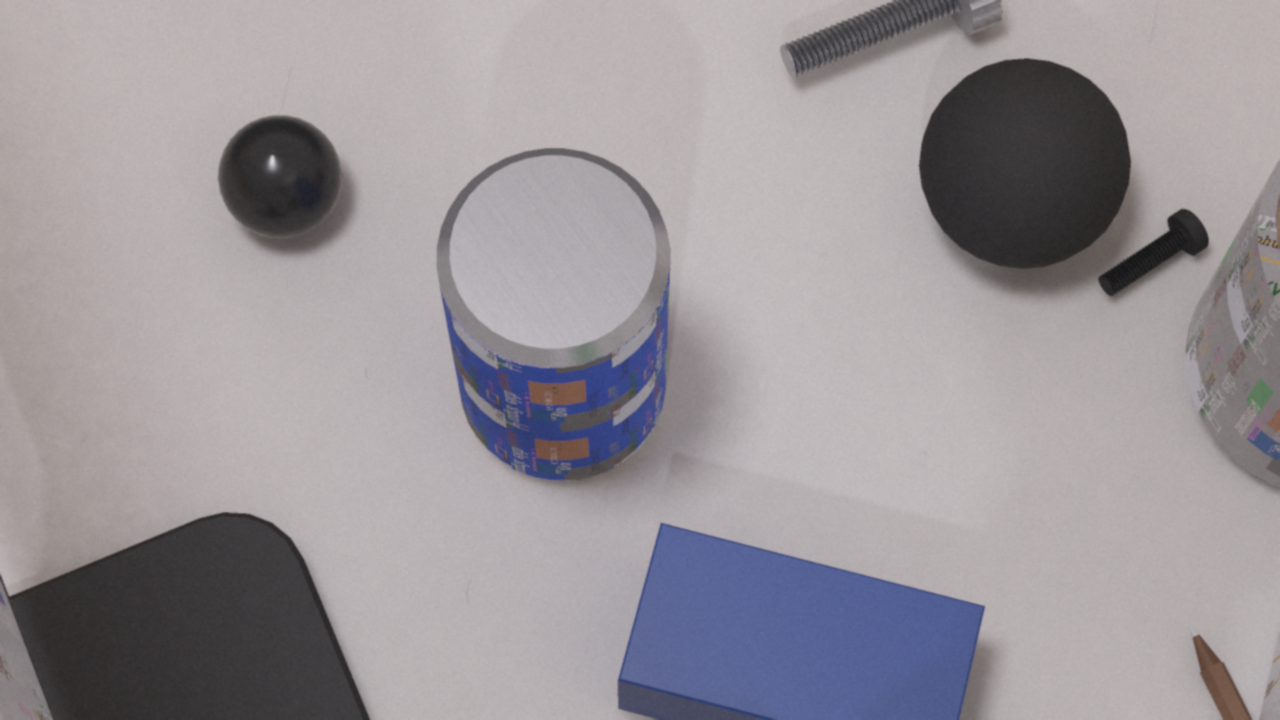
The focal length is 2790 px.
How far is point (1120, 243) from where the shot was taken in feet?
3.00

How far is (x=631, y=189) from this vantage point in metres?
0.79

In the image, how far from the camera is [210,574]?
866mm

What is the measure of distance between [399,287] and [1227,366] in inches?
10.44

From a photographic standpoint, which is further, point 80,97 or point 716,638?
point 80,97

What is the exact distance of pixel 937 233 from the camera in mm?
914

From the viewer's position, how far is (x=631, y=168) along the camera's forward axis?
921 millimetres

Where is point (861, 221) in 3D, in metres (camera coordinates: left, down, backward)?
(-0.073, -0.045, -0.915)

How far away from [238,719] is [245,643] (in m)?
0.02

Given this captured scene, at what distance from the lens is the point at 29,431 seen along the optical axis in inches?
35.09

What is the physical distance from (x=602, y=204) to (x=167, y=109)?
20.8 cm

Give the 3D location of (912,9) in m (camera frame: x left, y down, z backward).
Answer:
(-0.090, -0.116, -0.919)

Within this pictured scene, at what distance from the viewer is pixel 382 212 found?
36.06 inches

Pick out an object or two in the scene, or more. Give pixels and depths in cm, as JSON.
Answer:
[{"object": "bolt", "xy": [884, 29], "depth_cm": 91.8}]

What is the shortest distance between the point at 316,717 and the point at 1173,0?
14.68 inches

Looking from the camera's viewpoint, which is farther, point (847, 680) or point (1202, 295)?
point (1202, 295)

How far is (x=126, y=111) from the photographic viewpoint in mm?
927
